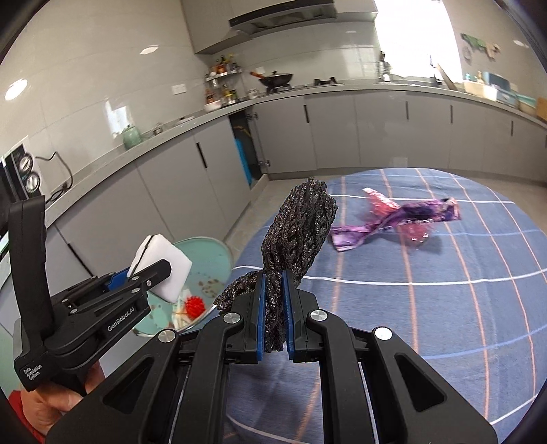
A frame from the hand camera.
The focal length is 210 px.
| farther from viewpoint pixel [202, 339] vs the pink wrapper located at [379, 202] | pink wrapper located at [379, 202] |
| the blue checked tablecloth located at [427, 307] camera distance (m) | 0.172 |
| d(the sponge located at [174, 270], the purple wrapper located at [393, 222]) (m) | 0.281 |
| the blue checked tablecloth located at [427, 307] to the pink wrapper located at [379, 202] straight line (m) | 0.175 |
| greater camera distance (the purple wrapper located at [393, 222], the sponge located at [174, 270]) | purple wrapper |
| pixel [317, 120] z-depth (m) | 1.509 |
| range pixel [317, 120] to pixel [446, 238] (m) | 1.535 |
| pixel [446, 238] z distance from camera (m) | 0.234 |
